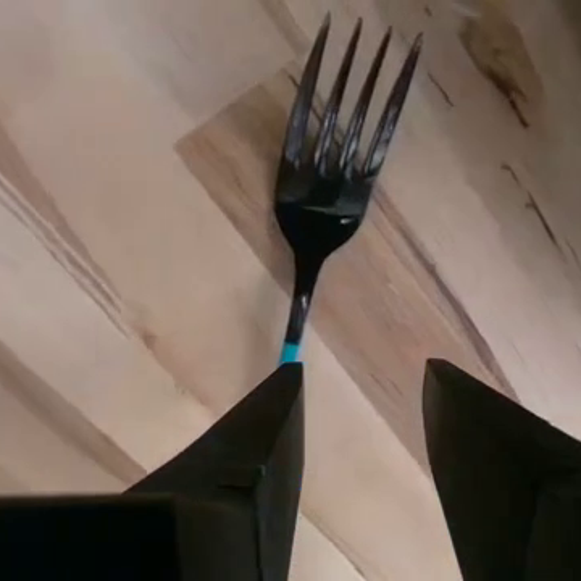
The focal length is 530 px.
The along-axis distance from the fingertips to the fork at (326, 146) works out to 5.5 cm.
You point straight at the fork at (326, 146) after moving 0.6 cm left and 4.3 cm up.
